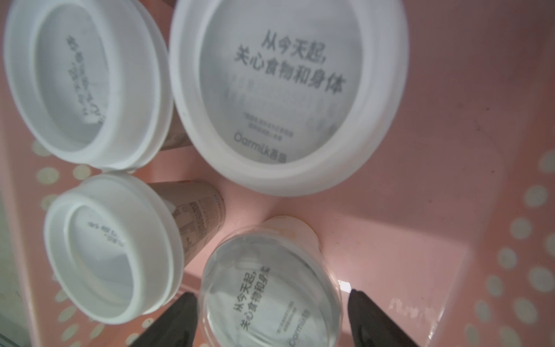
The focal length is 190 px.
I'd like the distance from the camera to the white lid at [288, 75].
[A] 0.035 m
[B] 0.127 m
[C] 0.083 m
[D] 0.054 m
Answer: D
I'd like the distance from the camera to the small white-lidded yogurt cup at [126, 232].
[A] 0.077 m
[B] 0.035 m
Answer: A
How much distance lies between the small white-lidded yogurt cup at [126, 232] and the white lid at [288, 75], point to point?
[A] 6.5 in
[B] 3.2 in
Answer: B
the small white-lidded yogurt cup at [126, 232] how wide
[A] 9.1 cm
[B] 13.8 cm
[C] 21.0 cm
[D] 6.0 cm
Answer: D
